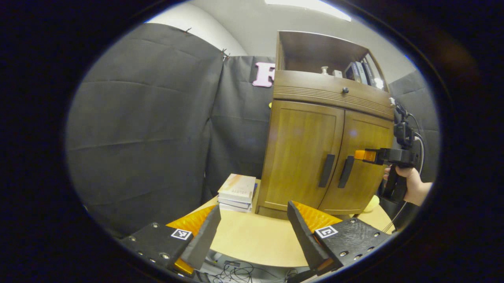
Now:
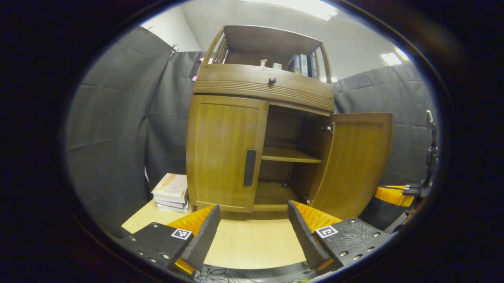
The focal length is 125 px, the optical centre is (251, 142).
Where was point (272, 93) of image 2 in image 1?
[346, 102]
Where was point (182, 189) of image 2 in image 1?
[250, 190]
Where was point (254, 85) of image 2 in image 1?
[330, 94]
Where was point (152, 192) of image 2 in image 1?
[219, 191]
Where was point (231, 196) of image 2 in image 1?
[302, 197]
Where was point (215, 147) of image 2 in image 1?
[296, 151]
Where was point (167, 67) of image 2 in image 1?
[225, 71]
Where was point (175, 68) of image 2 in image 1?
[233, 73]
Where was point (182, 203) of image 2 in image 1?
[248, 203]
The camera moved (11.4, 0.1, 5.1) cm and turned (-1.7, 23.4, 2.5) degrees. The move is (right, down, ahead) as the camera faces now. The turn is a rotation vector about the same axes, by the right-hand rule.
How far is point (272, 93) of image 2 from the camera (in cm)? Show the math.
In image 1: (346, 102)
Lens distortion: too large to triangulate
Depth ≈ 45.2 cm
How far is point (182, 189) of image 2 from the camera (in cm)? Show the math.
In image 1: (250, 190)
Lens distortion: too large to triangulate
Depth ≈ 56.1 cm
